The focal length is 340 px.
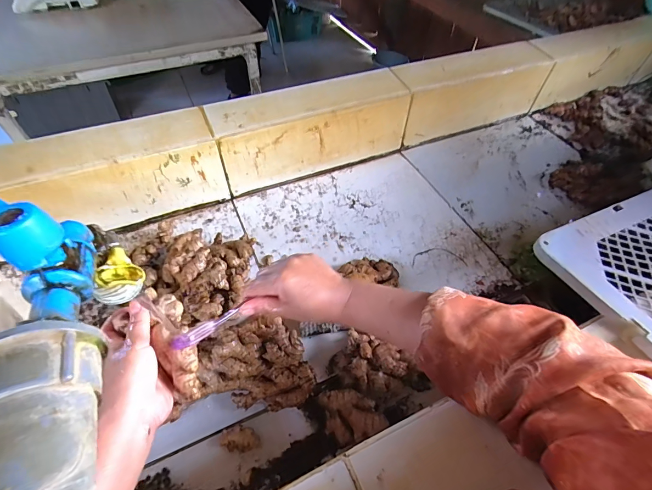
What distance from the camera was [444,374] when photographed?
31.4 cm

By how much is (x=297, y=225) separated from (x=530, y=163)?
560mm

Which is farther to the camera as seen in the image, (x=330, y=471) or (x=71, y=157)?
(x=71, y=157)

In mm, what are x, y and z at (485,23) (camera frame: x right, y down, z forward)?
(618, -857, 1317)

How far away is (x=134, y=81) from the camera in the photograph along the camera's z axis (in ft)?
7.421

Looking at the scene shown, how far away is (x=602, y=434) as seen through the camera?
0.706 ft

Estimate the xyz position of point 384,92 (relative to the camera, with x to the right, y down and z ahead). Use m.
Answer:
(0.117, -0.303, 0.675)

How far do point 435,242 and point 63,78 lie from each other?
1356 millimetres

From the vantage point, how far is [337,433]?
428 millimetres

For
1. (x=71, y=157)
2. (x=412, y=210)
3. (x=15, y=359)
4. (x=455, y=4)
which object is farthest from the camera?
(x=455, y=4)

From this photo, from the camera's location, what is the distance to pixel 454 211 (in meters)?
0.682

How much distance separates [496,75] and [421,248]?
44.9 cm

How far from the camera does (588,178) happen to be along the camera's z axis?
27.76 inches

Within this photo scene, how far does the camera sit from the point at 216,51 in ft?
4.251

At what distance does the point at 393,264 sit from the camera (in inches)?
23.43

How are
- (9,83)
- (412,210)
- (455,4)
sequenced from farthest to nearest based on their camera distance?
(455,4)
(9,83)
(412,210)

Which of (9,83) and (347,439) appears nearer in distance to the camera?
(347,439)

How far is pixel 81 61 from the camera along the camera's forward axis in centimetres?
115.7

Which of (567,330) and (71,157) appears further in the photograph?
(71,157)

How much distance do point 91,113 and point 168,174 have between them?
187.8 centimetres

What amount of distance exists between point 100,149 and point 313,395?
50.4 cm

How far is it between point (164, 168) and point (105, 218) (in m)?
0.142

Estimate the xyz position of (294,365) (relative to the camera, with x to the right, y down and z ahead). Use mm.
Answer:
(-42, 159, 451)
